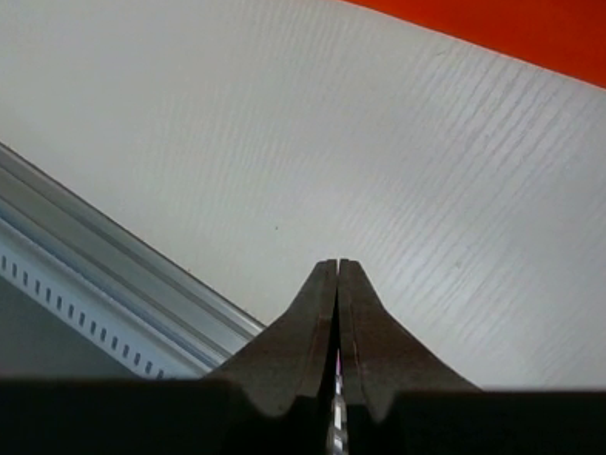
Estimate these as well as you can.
<question>Camera-to-point at (478, 47) range?</question>
<answer>0.240 m.</answer>
<question>In three-dimensional space, how far apart are the point at (306, 392) and the point at (478, 47)?</question>
<answer>0.204 m.</answer>
<question>Which object has the greater depth, the point at (306, 392) or the point at (114, 162)?</question>
<answer>The point at (114, 162).</answer>
<question>Does the point at (315, 332) appear closer to the camera than the point at (501, 323) in this picture?</question>
<answer>Yes.</answer>
<question>Which is farther out, the point at (265, 366) or the point at (201, 54)?</question>
<answer>The point at (201, 54).</answer>
